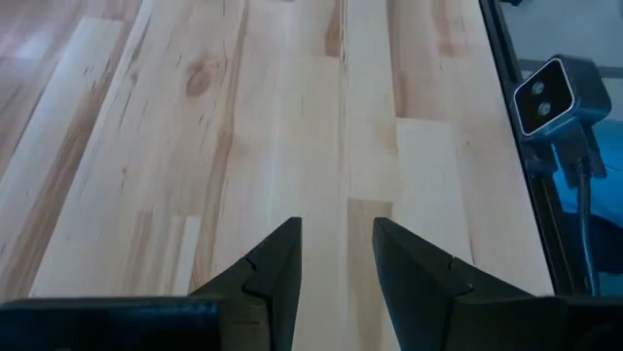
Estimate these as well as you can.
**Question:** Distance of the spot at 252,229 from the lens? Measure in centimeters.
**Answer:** 20.0 centimeters.

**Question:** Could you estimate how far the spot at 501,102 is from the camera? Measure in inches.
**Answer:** 10.1 inches.

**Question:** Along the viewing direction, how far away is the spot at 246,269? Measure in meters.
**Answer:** 0.068 meters.

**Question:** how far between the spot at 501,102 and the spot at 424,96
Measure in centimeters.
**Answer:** 6.5 centimeters.

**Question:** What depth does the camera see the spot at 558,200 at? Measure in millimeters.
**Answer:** 221 millimeters.

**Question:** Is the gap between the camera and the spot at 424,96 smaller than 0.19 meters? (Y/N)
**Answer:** N.

